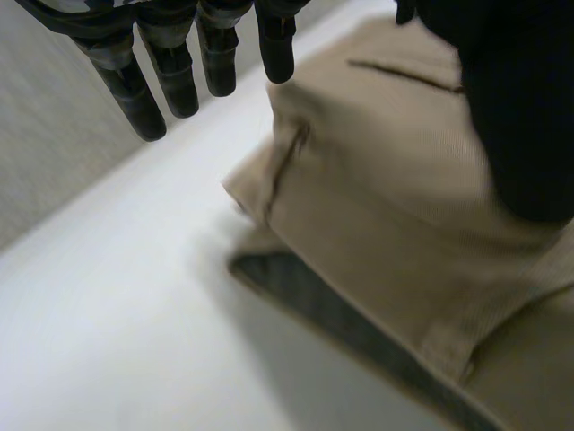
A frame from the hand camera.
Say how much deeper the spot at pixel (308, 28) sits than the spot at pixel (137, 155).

12.9 centimetres

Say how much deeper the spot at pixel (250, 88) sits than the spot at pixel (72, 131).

15.1 centimetres

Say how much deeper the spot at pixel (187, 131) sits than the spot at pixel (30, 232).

11.0 centimetres

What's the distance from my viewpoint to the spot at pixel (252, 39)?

67.0 centimetres

